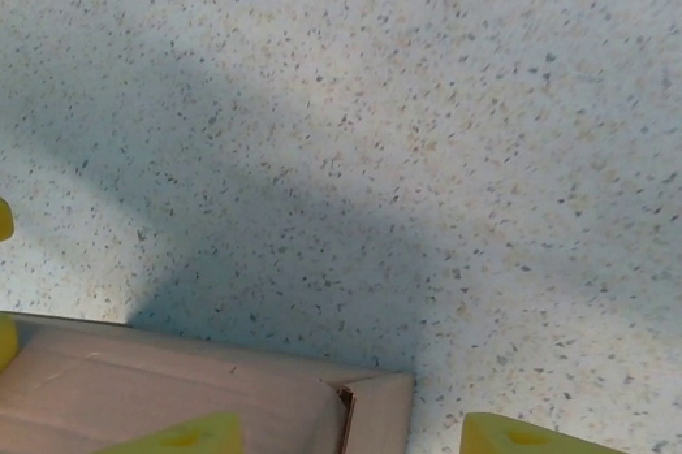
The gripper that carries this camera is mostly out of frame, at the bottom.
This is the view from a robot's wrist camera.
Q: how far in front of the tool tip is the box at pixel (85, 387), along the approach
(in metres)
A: 0.035
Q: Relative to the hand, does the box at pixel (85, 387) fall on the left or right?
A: left
